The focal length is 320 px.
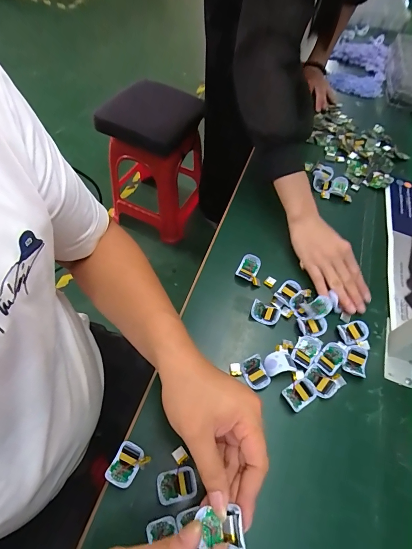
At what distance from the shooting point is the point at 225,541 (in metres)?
0.251

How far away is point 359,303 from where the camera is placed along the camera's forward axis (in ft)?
1.581

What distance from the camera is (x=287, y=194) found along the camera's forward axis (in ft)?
1.669

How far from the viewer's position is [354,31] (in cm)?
106.3

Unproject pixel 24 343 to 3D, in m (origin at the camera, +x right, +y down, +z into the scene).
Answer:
(-0.151, 0.058, 0.264)

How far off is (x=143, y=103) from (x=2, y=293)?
1309 mm

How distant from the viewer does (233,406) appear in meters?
0.268

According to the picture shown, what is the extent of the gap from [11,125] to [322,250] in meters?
0.422

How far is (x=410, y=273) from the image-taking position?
0.539 m

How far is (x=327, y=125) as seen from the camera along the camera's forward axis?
0.748 m

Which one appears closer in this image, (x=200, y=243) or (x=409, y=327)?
(x=409, y=327)

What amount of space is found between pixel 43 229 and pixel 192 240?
1122 mm

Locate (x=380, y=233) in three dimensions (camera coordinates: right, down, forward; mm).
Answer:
(320, -76, 583)

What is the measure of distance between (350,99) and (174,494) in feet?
3.175

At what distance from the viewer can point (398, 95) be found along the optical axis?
2.659 feet

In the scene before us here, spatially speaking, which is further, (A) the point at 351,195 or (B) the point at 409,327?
(A) the point at 351,195

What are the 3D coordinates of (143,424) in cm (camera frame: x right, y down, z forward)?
(-9.0, 21.7, 45.8)

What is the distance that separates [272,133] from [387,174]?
1.067 ft

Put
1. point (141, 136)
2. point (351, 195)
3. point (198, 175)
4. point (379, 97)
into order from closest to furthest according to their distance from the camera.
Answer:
point (351, 195) → point (379, 97) → point (141, 136) → point (198, 175)

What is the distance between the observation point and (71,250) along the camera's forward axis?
365 millimetres

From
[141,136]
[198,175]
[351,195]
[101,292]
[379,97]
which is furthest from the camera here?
[198,175]

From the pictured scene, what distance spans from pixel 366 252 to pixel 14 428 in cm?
56.3

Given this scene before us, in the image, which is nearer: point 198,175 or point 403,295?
point 403,295
